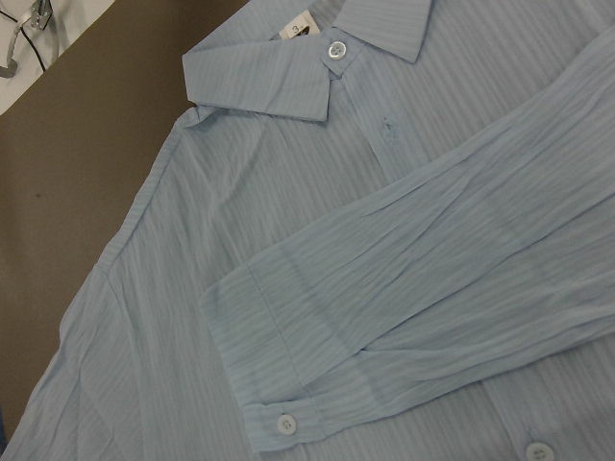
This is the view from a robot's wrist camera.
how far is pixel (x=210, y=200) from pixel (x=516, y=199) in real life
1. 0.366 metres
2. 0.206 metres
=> 2.
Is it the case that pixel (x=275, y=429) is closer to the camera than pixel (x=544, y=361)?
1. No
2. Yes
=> 1.
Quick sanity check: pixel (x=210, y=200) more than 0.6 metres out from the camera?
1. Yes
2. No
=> 2.
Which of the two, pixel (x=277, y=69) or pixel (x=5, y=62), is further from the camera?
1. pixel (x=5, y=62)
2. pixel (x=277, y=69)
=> 1.
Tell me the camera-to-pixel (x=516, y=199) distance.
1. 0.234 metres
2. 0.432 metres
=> 1.
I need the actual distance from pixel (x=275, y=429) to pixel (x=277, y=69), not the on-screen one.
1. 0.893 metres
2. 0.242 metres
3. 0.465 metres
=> 2.
